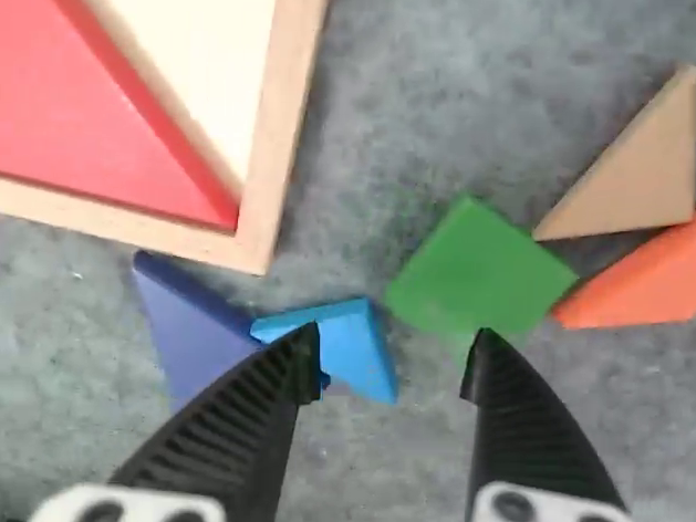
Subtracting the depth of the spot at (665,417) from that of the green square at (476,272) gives -3 cm.
